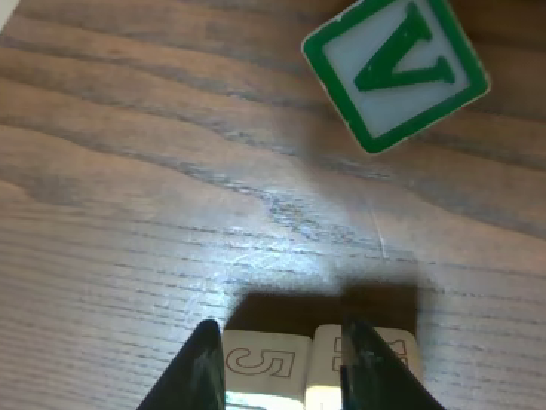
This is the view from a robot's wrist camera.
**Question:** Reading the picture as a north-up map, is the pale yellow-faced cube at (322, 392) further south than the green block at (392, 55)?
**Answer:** yes

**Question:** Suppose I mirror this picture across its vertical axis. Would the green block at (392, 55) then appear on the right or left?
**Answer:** left

